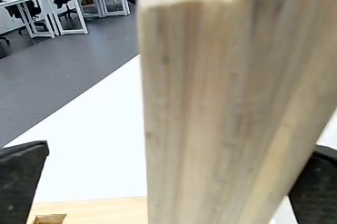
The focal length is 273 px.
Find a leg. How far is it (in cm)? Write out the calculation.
Pixel: (245, 148)
Endpoints: (141, 69), (304, 164)
Span in pixels = √((304 − 141)² + (164 − 69)²) = 189 px
True span ≈ 4.5 cm
Distance from the camera = focal length × true span / span in pixels = 273 × 4.5 / 189 = 6.5 cm
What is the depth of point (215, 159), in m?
0.067
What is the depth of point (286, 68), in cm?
5.5
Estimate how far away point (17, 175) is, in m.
0.077
